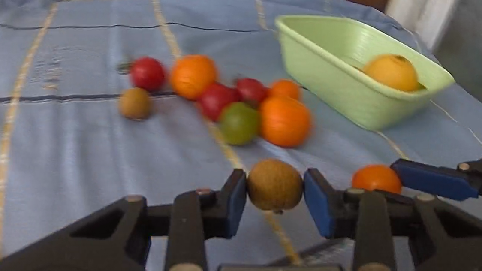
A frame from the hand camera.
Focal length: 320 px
If this photo were flipped left to right, would the larger yellow-orange fruit at (394, 71) appear to the left or right of the small brown fruit at (275, 183)?
left

A hand reaching in from which edge of the photo is less likely to knock the larger yellow-orange fruit at (394, 71), right or left?
left

If fog creeps into the image from the top edge, which of the small brown fruit at (275, 183) or the green fruit at (239, 121) is swallowed first?
the green fruit

